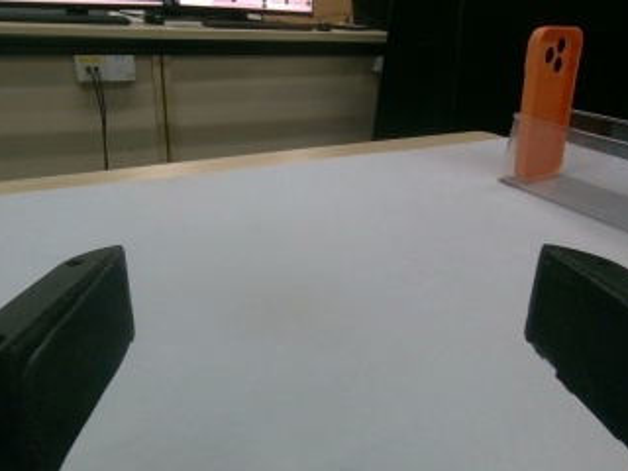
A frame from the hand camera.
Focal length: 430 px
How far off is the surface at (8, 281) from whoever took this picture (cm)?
25.3 centimeters
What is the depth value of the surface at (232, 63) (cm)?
149.0 centimeters
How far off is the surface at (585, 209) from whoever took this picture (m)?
0.418 meters
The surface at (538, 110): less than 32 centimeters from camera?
no
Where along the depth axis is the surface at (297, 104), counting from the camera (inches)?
67.3 inches
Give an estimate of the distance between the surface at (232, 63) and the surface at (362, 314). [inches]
56.4 inches
